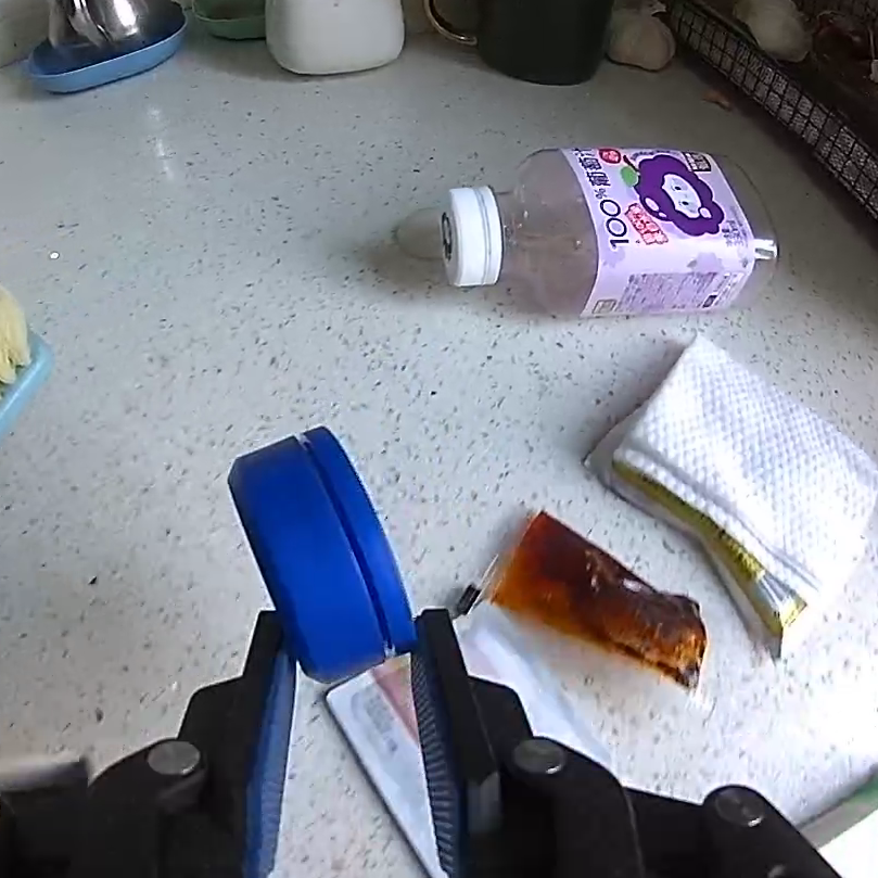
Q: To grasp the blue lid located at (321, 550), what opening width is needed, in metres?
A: About 0.021 metres
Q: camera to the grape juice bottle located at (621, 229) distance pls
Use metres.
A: About 0.218 metres
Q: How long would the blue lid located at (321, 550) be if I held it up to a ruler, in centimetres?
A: About 4.2 centimetres
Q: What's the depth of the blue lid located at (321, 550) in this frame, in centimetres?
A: About 10.5 centimetres
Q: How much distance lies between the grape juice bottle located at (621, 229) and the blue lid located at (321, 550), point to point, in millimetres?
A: About 182 millimetres
